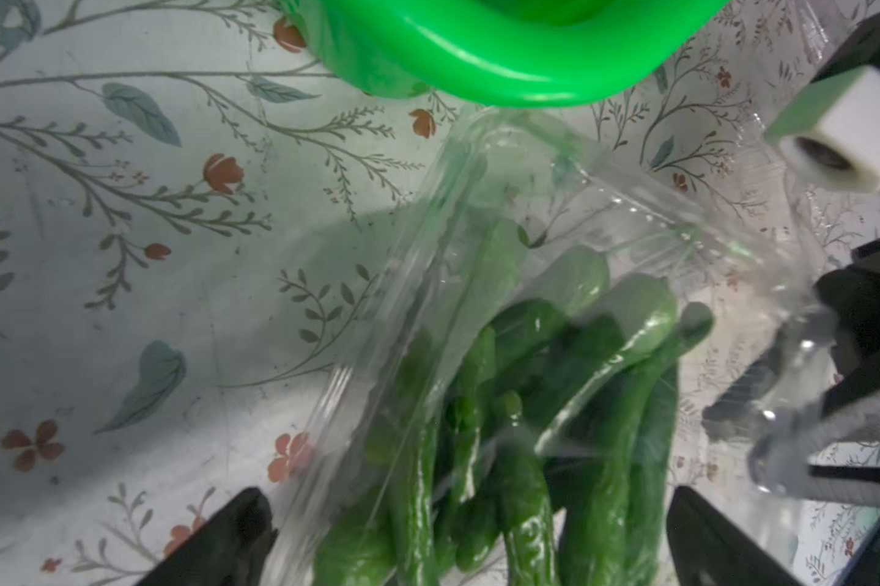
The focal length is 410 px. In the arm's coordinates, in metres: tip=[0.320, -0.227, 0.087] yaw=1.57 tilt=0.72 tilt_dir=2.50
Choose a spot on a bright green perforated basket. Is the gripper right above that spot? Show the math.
Bright green perforated basket: at (513, 80)
Spot straight below the gripper: (376, 430)
Gap right in the image ≈ -0.004 m
Gap up in the image ≈ 0.082 m
Image right, in the arm's axes = (cos(yaw), sin(yaw)) = (cos(1.57), sin(1.57)) = (0.001, 1.000)
Image up, in the arm's axes = (-sin(yaw), cos(yaw)) = (-1.000, 0.001)
Move = gap right × image right + gap up × image up = -0.004 × (0.001, 1.000) + 0.082 × (-1.000, 0.001) = (-0.082, -0.004) m
Goal = tip + move = (0.320, -0.227) + (-0.082, -0.004) = (0.238, -0.231) m
Length of the move = √((-0.082)² + (-0.004)²) = 0.082 m
Lined up (within 0.02 m)? 0.082 ≥ 0.02, so no
